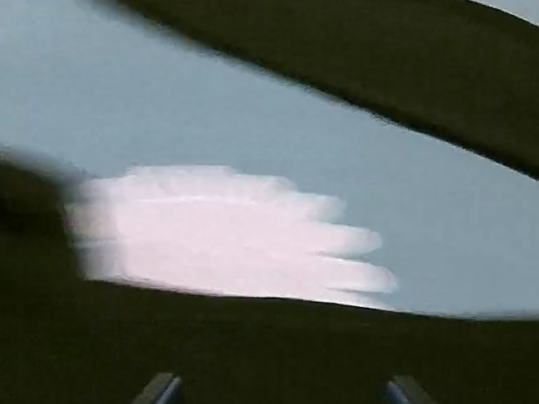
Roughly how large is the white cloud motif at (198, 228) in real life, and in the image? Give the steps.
True span ≈ 14.4 cm
Opposite edges: (74, 218), (379, 244)
Apparent span = √((379 − 74)² + (244 − 218)²) = 306 px
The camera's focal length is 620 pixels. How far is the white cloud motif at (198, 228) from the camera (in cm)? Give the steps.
Distance from the camera = focal length × true span ÷ apparent span = 620 × 14.4 ÷ 306 = 29.2 cm
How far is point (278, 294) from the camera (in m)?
0.264
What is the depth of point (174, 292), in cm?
25.5
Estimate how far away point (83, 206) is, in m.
0.278
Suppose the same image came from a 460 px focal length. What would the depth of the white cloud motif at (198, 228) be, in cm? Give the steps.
Distance from the camera = focal length × true span ÷ apparent span = 460 × 14.4 ÷ 306 = 21.6 cm
